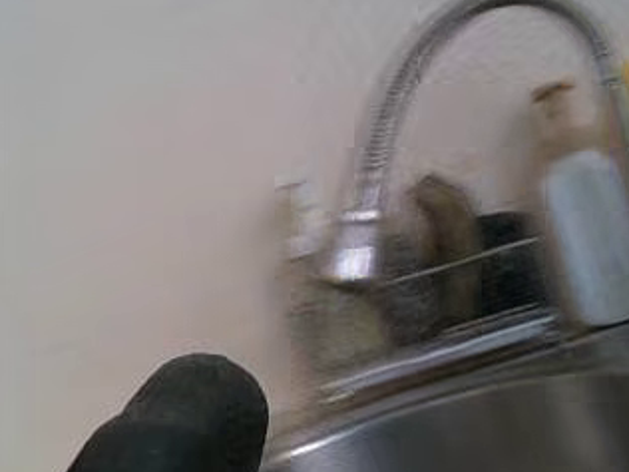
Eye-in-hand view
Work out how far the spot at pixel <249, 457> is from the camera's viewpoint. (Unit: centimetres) It's about 9.8 cm away.
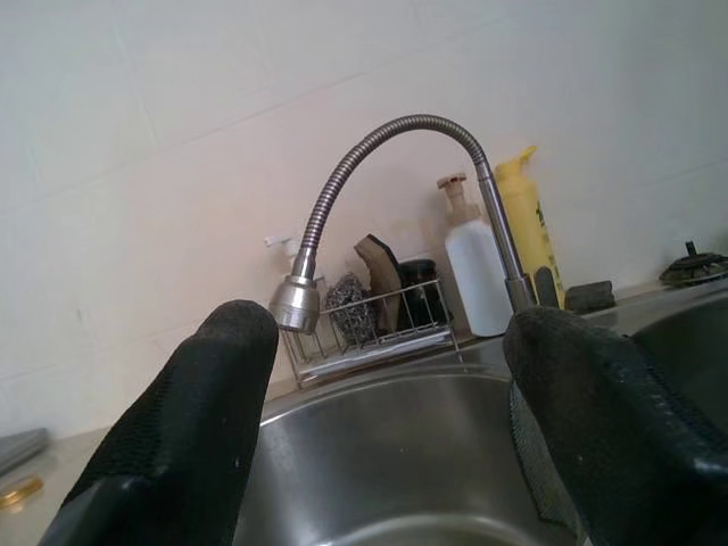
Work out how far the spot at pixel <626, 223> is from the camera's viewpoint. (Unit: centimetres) It's about 54.7 cm away.
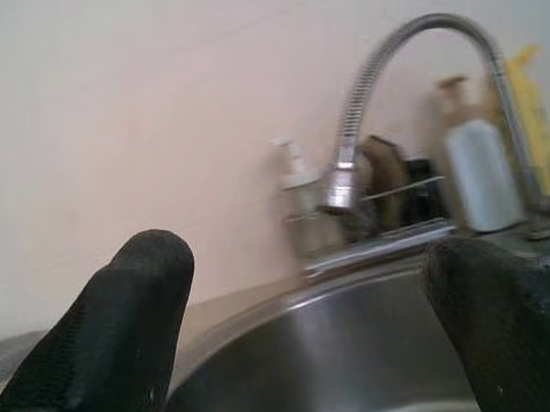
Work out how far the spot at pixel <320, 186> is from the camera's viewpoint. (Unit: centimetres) It's about 59.8 cm away.
